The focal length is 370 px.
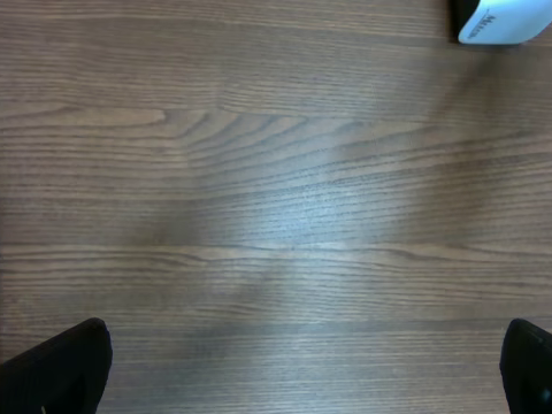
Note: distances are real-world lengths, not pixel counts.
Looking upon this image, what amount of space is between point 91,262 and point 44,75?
0.17m

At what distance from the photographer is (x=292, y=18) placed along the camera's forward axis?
363 mm

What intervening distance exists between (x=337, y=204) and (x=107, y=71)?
0.24m

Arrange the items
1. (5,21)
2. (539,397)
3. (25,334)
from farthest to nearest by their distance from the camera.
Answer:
(5,21), (25,334), (539,397)

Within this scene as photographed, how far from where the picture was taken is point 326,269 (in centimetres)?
34.3

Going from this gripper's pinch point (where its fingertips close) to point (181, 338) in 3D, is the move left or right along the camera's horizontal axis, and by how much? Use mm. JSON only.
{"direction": "left", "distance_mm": 87}

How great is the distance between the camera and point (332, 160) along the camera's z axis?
1.158 feet

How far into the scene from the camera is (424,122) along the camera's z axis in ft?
1.20

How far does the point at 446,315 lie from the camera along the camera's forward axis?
1.144 feet

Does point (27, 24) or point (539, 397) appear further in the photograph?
point (27, 24)

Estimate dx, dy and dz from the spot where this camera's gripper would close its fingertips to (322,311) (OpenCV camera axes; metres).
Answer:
(0.038, 0.061, 0.244)

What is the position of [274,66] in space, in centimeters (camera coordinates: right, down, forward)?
(-0.1, -13.4, 35.7)

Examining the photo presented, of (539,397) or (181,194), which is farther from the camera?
(181,194)

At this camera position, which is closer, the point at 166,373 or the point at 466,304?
the point at 166,373

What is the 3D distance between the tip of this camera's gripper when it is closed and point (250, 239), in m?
0.25

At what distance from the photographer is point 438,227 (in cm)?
35.6

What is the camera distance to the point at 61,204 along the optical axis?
330 millimetres

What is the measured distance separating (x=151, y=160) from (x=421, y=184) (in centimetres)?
25.5

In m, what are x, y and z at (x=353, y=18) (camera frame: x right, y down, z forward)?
(0.078, -0.188, 0.368)

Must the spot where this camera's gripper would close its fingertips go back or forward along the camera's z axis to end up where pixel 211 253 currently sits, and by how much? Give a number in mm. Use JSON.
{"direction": "forward", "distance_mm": 241}

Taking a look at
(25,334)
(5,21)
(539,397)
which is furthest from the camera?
(5,21)

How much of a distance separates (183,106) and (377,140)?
0.19 meters

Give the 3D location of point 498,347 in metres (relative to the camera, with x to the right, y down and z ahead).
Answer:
(0.219, 0.139, 0.350)

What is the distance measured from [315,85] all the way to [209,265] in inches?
7.70

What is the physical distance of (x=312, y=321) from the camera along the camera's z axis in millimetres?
338

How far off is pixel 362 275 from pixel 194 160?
0.19 m

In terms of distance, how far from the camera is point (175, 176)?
340mm
